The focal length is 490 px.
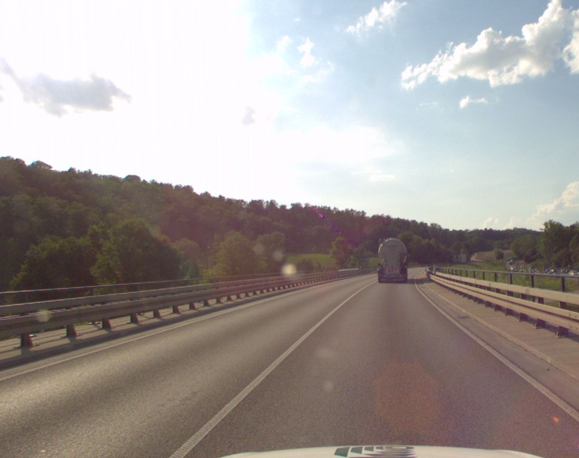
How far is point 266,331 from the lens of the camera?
1033 centimetres

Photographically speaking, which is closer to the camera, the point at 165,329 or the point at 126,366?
the point at 126,366

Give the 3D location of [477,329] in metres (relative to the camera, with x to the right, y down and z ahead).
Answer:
(3.94, 2.06, 9.53)

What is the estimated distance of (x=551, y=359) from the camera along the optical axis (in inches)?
249

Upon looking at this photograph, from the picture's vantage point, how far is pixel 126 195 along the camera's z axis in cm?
7552

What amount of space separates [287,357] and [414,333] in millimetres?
3125

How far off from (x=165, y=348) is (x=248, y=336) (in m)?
1.66

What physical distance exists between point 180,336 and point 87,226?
2777 inches

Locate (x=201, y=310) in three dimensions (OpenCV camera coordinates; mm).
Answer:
(-2664, 2583, 15946)

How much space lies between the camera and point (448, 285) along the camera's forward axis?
24.3 meters

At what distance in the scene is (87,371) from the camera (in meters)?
7.06

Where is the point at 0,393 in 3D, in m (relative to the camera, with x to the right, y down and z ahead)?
(-3.20, 1.85, 6.00)

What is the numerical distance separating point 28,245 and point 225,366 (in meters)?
77.7

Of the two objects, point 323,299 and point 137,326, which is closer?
point 137,326

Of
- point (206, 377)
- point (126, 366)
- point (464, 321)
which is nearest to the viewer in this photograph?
point (206, 377)

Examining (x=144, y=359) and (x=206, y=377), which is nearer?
(x=206, y=377)

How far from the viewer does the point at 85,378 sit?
21.4 ft

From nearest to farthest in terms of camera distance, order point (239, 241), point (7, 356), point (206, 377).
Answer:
point (206, 377)
point (7, 356)
point (239, 241)

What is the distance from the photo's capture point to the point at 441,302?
1650 cm

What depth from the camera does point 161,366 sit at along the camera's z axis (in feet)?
24.0

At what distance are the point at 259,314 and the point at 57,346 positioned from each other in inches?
223

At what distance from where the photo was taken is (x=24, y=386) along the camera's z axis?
6.41 metres

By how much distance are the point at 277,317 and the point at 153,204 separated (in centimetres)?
6995
